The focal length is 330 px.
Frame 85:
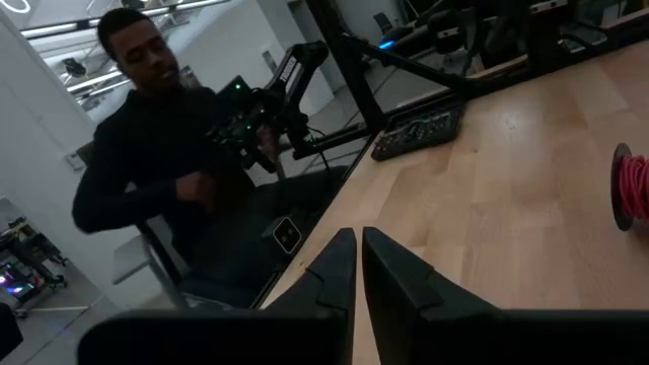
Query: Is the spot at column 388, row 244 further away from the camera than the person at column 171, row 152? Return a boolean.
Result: false
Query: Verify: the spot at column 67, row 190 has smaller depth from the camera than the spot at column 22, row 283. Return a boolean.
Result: true
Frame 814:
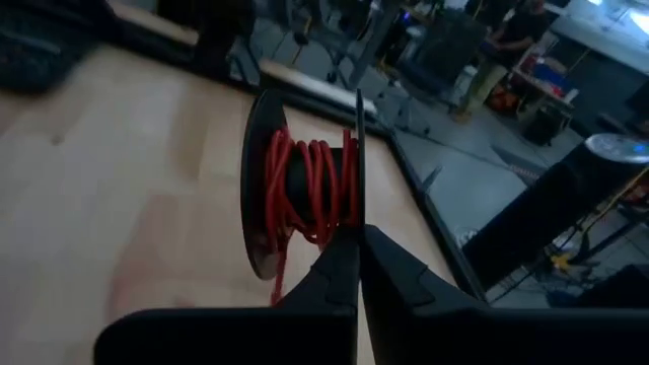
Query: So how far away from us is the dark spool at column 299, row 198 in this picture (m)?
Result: 0.1 m
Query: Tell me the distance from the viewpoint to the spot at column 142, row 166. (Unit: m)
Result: 0.3 m
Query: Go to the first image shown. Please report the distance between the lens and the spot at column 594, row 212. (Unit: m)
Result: 0.3 m
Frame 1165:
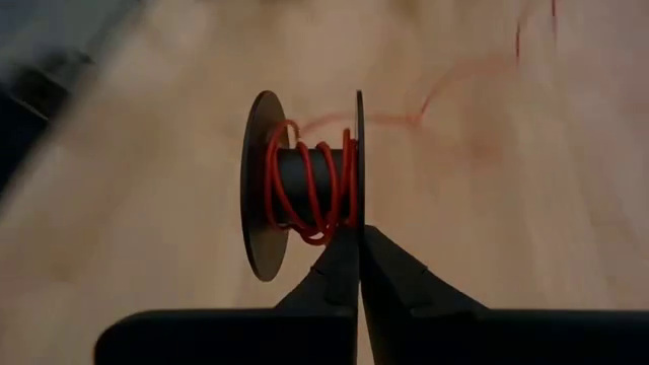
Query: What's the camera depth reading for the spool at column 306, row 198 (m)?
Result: 0.1 m
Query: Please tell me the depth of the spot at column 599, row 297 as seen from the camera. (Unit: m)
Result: 0.2 m
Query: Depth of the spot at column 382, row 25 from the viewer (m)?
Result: 0.4 m
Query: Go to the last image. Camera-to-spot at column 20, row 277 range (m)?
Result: 0.3 m
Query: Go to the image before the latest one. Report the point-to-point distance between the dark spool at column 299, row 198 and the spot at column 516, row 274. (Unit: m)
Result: 2.4 m
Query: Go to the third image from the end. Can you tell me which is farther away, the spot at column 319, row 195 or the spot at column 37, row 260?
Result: the spot at column 37, row 260
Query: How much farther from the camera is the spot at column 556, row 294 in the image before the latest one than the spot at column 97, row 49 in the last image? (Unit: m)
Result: 1.6 m
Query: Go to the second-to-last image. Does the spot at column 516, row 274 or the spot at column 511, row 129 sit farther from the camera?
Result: the spot at column 511, row 129
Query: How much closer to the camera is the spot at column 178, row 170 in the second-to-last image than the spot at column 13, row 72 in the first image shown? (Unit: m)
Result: 1.7 m
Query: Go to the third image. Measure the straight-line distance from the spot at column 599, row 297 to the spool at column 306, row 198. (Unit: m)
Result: 0.2 m
